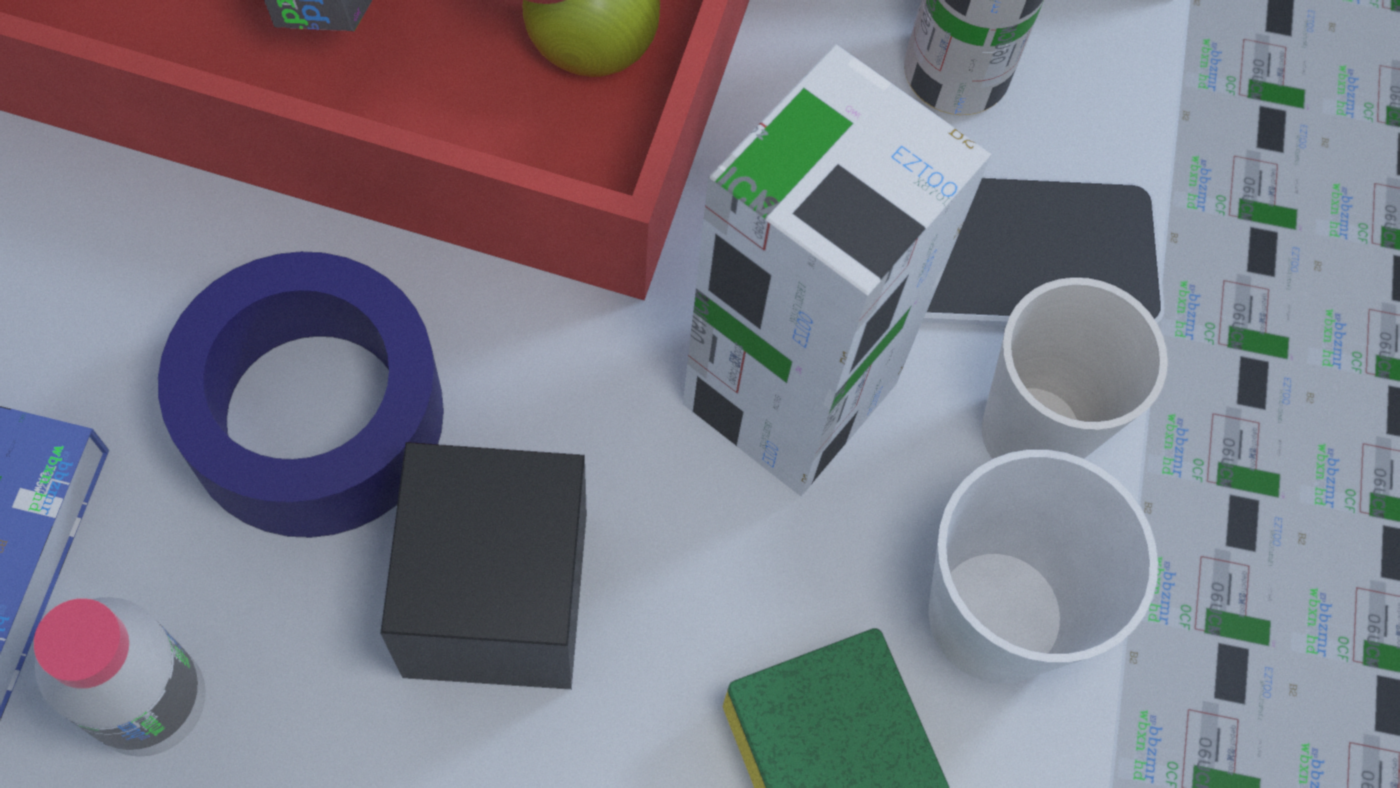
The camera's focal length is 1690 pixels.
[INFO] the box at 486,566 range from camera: 64.3 cm
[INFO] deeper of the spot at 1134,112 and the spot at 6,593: the spot at 1134,112
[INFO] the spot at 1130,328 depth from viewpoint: 69.4 cm
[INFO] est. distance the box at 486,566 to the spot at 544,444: 11.1 cm
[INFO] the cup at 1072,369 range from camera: 74.0 cm
